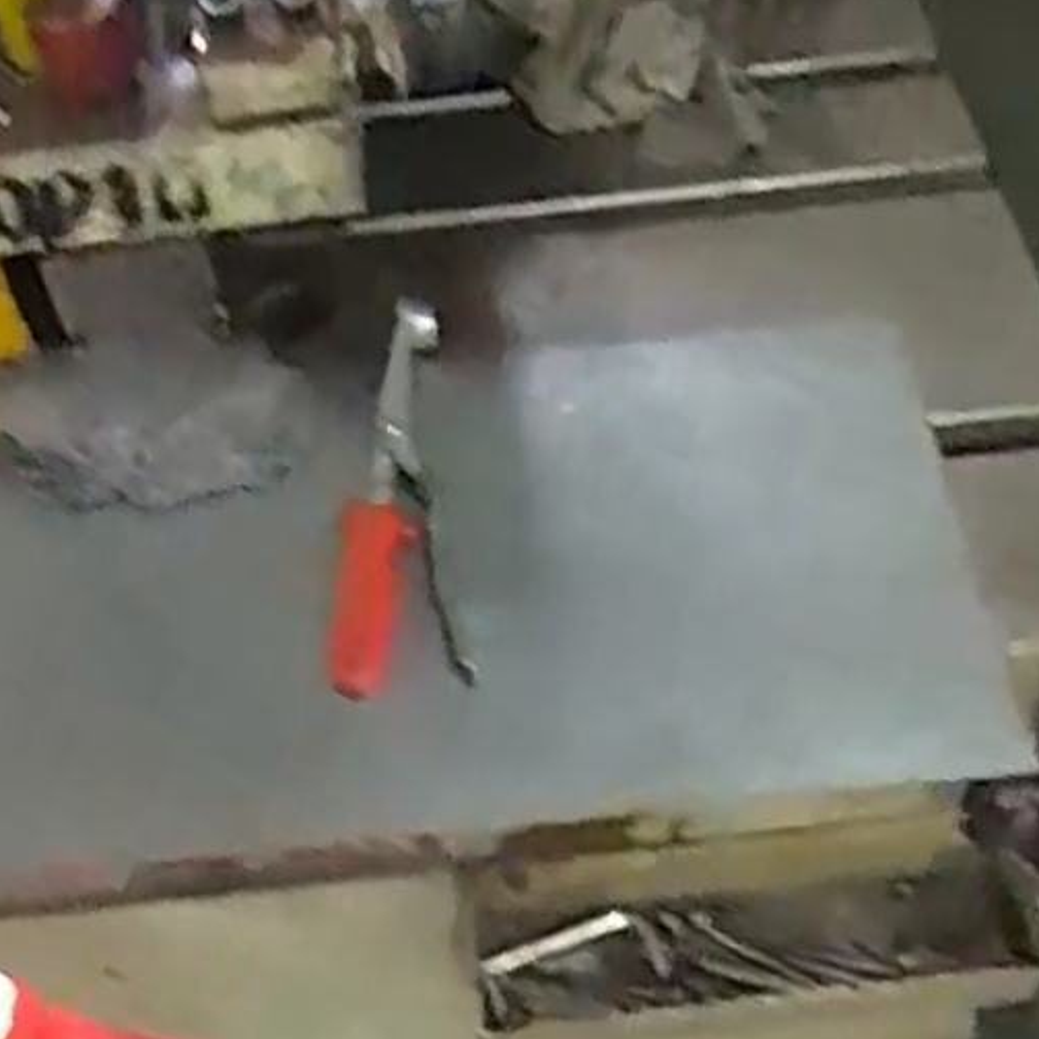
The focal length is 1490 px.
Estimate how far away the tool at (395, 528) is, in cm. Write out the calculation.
Edges: (424, 303), (464, 682)
Actual size parallel to the image plane ≈ 17.0 cm
Apparent size = √((464 - 424)² + (682 - 303)²) = 381 px
Depth = focal length · actual size / apparent size = 1490 · 17.0 / 381 = 66.5 cm
